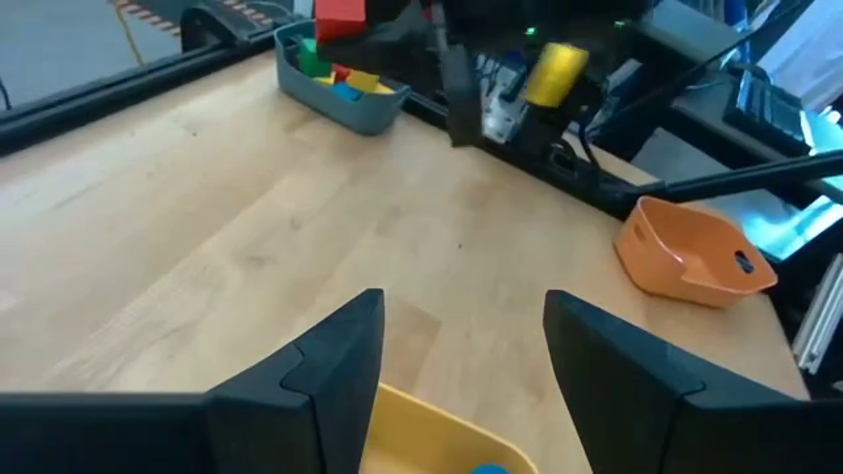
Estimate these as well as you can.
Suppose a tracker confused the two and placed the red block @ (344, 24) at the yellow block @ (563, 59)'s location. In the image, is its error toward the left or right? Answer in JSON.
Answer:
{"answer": "right"}
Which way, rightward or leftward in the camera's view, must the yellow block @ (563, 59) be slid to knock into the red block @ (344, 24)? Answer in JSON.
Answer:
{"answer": "leftward"}
